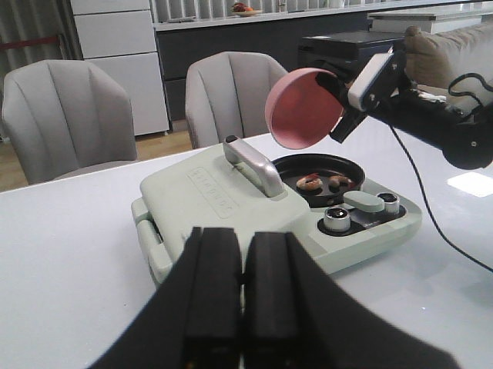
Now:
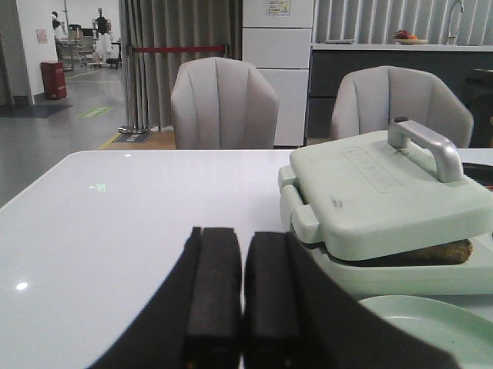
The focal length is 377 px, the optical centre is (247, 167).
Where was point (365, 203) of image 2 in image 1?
hidden
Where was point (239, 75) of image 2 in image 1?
[79, 77]
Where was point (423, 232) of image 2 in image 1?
hidden
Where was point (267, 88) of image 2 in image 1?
[114, 86]
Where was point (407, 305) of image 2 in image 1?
hidden
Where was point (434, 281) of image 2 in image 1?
hidden
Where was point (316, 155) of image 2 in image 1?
[164, 183]
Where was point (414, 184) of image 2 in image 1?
[248, 204]
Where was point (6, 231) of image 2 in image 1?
out of view
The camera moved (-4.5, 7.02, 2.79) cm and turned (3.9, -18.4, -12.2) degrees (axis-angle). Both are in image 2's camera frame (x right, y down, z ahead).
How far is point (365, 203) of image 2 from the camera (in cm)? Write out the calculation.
In image 1: hidden, so can't triangulate
Estimated depth ≈ 38.8 cm
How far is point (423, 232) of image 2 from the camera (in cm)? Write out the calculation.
In image 1: hidden, so can't triangulate
Estimated depth ≈ 35.1 cm
